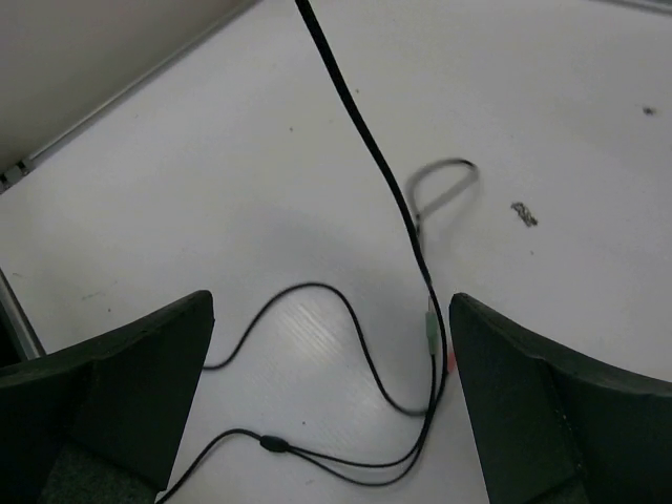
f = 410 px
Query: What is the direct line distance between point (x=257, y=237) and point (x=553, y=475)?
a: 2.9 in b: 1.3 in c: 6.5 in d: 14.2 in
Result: d: 14.2 in
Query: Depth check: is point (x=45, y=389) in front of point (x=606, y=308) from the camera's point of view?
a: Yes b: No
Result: a: Yes
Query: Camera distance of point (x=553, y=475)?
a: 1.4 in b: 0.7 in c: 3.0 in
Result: c: 3.0 in
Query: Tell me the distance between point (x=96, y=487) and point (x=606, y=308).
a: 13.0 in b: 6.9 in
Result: a: 13.0 in
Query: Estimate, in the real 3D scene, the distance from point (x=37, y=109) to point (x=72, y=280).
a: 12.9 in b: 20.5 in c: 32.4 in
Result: a: 12.9 in
